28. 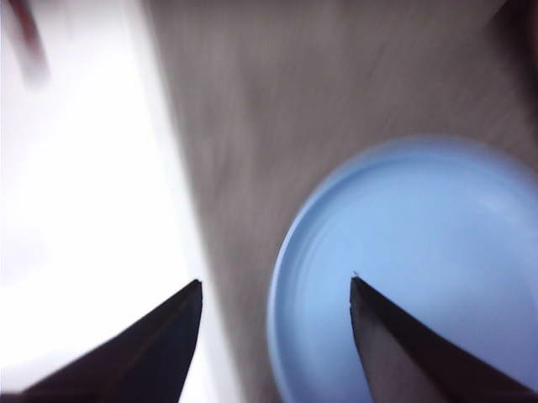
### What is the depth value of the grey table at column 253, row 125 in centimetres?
25.7 cm.

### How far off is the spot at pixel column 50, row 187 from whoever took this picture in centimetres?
24.2 cm.

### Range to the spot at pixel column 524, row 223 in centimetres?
24.3 cm.

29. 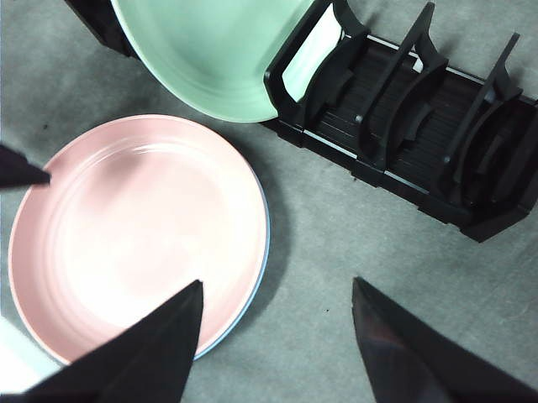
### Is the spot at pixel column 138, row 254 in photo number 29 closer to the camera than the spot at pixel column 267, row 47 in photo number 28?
No.

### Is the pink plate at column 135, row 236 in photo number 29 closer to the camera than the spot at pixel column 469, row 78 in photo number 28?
No.

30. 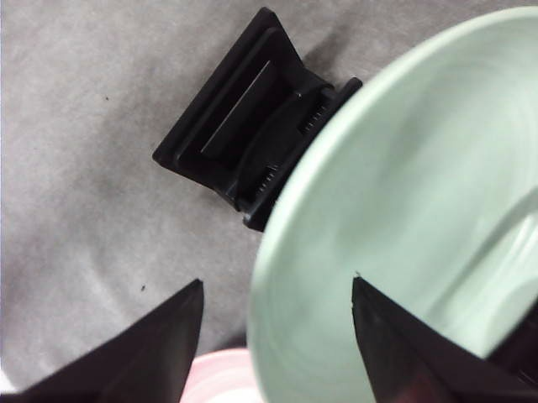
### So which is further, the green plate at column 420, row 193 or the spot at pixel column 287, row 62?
The spot at pixel column 287, row 62.

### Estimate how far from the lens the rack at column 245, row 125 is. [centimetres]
26.1 cm.

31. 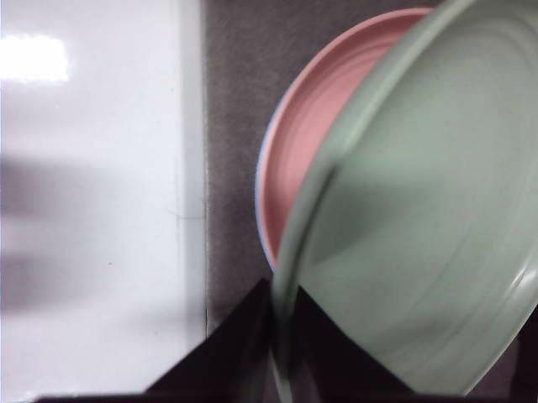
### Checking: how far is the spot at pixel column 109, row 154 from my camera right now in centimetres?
21.4 cm.

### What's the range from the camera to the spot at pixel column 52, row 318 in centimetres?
21.8 cm.

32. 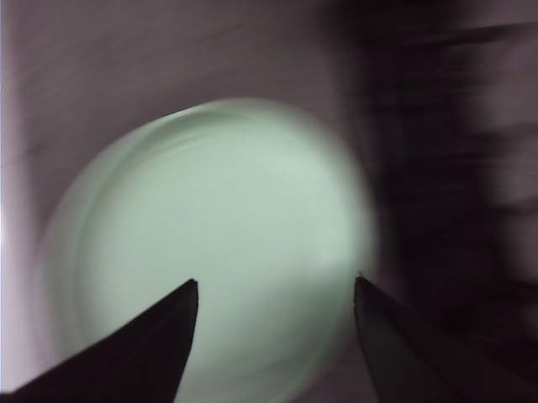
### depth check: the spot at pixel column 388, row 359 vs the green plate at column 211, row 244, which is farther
The green plate at column 211, row 244.

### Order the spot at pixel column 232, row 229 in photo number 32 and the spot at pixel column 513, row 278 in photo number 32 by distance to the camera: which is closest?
The spot at pixel column 232, row 229 in photo number 32.

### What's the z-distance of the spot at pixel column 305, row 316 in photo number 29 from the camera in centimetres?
28.5 cm.

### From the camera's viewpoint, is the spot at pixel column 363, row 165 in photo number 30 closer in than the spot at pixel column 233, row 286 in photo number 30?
Yes.

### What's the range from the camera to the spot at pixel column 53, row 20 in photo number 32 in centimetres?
27.0 cm.

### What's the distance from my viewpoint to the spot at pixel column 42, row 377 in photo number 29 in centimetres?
30.1 cm.

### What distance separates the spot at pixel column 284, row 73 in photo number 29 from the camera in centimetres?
31.8 cm.

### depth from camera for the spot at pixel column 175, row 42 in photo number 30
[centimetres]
34.2 cm.

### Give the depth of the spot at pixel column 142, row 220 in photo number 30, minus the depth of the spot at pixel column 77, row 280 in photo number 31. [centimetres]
10.6 cm.

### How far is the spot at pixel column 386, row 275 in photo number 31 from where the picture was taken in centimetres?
16.5 cm.

